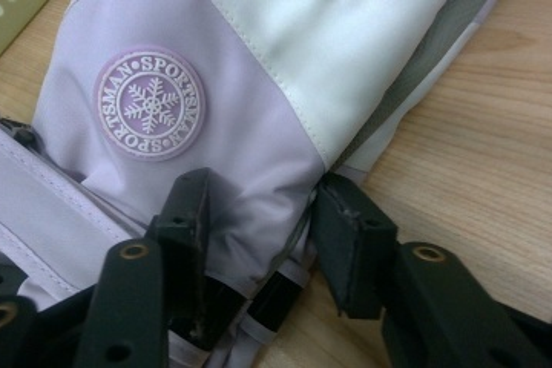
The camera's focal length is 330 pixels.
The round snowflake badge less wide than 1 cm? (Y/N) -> N
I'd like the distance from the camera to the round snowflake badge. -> 9.0 cm
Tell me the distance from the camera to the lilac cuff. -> 9.0 cm
